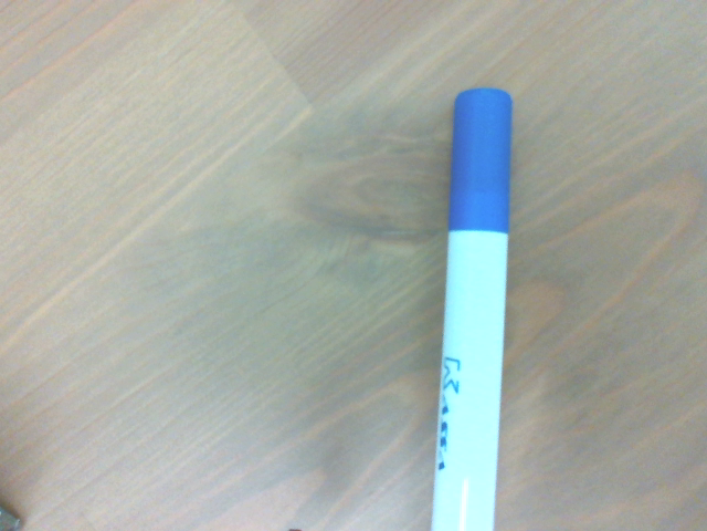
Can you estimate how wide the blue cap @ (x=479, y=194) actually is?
About 1.4 centimetres
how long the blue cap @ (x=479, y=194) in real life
About 3.7 centimetres
